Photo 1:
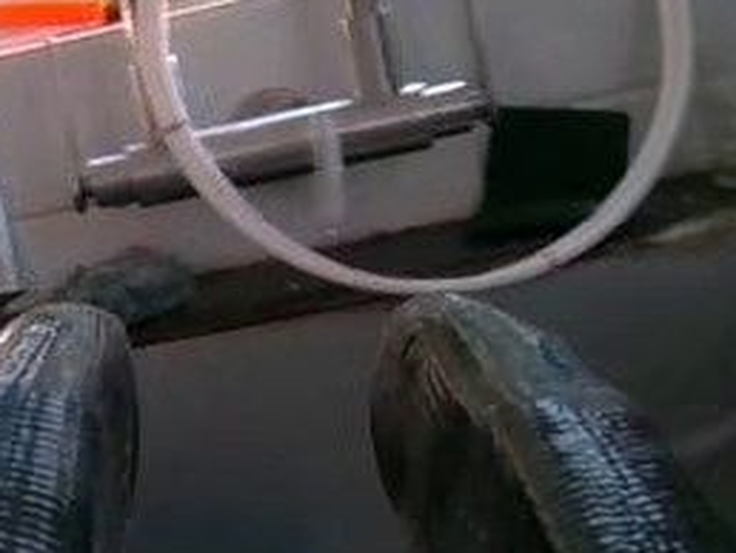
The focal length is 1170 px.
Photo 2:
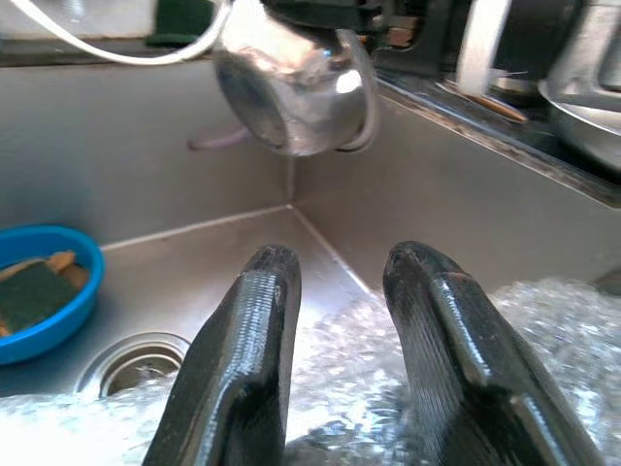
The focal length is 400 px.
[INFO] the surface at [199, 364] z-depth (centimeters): 6
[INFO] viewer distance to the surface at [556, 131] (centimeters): 26
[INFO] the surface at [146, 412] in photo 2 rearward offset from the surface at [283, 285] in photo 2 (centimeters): 3
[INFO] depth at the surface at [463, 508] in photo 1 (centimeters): 8
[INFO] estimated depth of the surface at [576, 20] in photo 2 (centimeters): 11
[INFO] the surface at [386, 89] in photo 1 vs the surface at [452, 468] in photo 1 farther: surface at [386, 89] in photo 1
